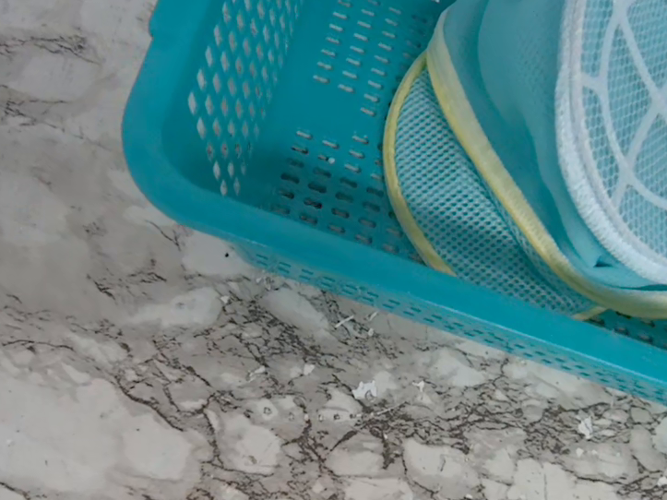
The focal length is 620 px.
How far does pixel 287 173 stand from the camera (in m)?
0.338

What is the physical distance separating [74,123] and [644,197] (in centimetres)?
27.8

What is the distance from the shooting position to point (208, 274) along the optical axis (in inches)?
12.29

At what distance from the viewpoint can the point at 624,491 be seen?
1.009ft

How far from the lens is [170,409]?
0.284 m

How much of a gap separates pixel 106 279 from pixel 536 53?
0.720ft

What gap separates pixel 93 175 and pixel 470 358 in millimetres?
212

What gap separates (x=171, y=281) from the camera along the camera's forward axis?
1.008 ft

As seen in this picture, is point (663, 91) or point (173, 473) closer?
point (173, 473)

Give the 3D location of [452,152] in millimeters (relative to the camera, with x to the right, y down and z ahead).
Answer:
(65, -47, 343)

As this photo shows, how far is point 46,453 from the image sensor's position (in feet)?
0.880

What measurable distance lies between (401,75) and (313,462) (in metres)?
0.215

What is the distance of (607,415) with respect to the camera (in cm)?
32.2

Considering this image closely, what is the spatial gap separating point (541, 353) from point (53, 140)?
0.262 m

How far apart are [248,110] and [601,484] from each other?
0.820 feet

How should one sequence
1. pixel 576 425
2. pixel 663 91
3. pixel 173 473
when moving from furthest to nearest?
pixel 576 425 → pixel 663 91 → pixel 173 473

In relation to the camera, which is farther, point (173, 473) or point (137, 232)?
point (137, 232)

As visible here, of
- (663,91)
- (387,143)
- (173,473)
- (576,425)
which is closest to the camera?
(173,473)

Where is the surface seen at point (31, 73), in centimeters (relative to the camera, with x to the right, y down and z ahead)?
(-15.5, -8.3, 33.6)

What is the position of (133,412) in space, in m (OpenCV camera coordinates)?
(-0.091, 0.071, 0.281)

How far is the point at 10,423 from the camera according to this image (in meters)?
0.270

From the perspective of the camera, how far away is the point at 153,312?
300mm
